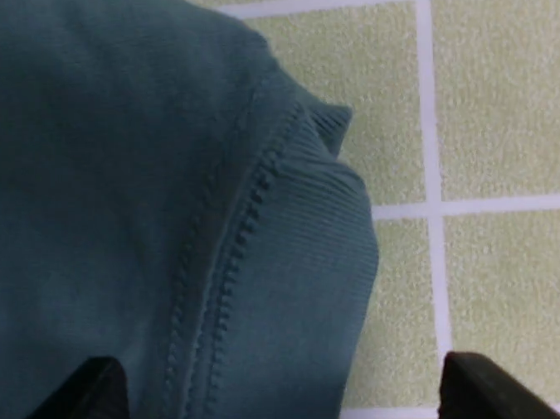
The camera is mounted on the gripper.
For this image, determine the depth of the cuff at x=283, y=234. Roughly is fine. 6 in.
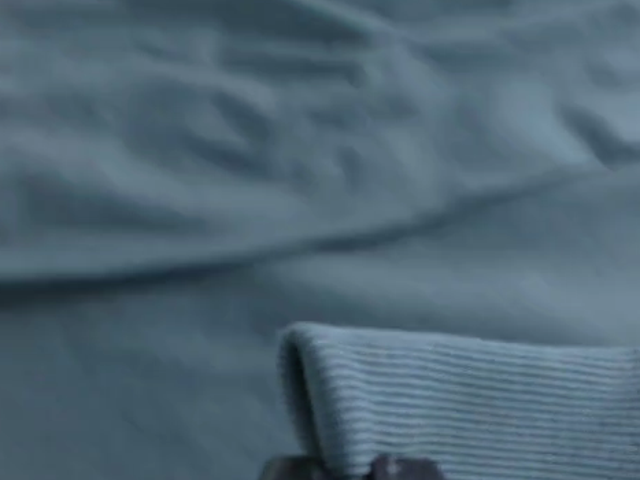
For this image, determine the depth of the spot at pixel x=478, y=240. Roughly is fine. 16 in.
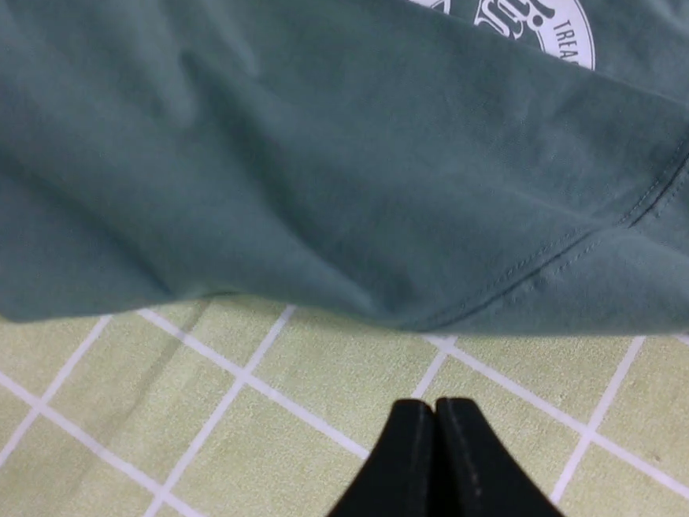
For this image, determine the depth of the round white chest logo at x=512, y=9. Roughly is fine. 10 in.
